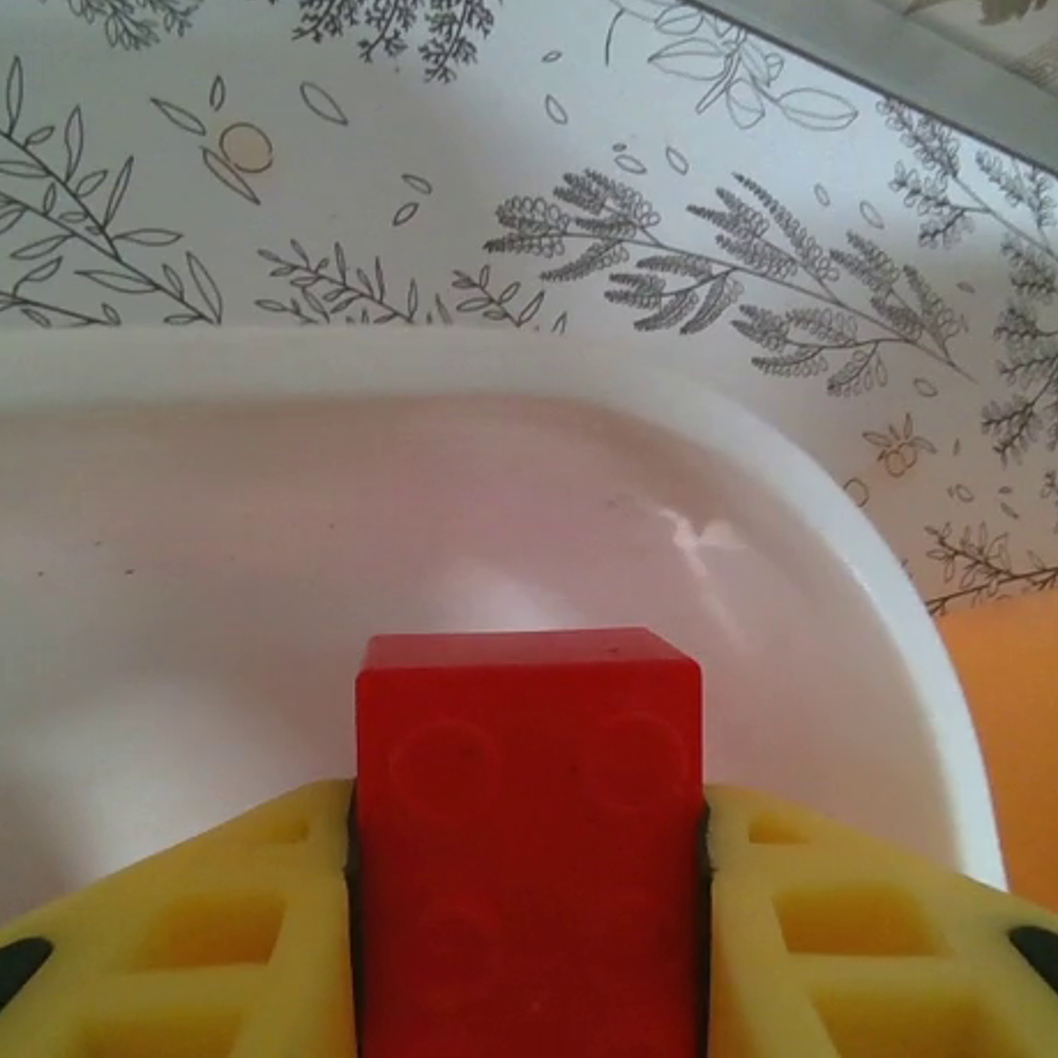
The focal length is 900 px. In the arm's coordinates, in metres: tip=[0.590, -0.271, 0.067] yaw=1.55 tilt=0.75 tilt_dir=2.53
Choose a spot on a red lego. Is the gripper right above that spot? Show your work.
Red lego: pixel (529, 747)
Spot straight below the gripper: (527, 834)
Gap right in the image ≈ -0.007 m
Gap up in the image ≈ 0.011 m
Image right, in the arm's axes = (cos(yaw), sin(yaw)) = (cos(1.55), sin(1.55)) = (0.021, 1.000)
Image up, in the arm's axes = (-sin(yaw), cos(yaw)) = (-1.000, 0.021)
Move = gap right × image right + gap up × image up = -0.007 × (0.021, 1.000) + 0.011 × (-1.000, 0.021) = (-0.011, -0.007) m
New position = tip + move = (0.590, -0.271) + (-0.011, -0.007) = (0.579, -0.278) m
Distance to move = √((-0.011)² + (-0.007)²) = 0.013 m
Lined up (within 0.02 m)? 0.013 < 0.02, so yes
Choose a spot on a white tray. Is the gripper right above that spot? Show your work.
White tray: pixel (111, 598)
Spot straight below the gripper: (527, 834)
Gap right in the image ≈ -0.040 m
Gap up in the image ≈ 0.026 m
Image right, in the arm's axes = (cos(yaw), sin(yaw)) = (cos(1.55), sin(1.55)) = (0.021, 1.000)
Image up, in the arm's axes = (-sin(yaw), cos(yaw)) = (-1.000, 0.021)
Move = gap right × image right + gap up × image up = -0.040 × (0.021, 1.000) + 0.026 × (-1.000, 0.021) = (-0.027, -0.039) m
New position = tip + move = (0.590, -0.271) + (-0.027, -0.039) = (0.563, -0.310) m
Distance to move = √((-0.027)² + (-0.039)²) = 0.047 m
Lined up (within 0.02 m)? 0.047 ≥ 0.02, so no
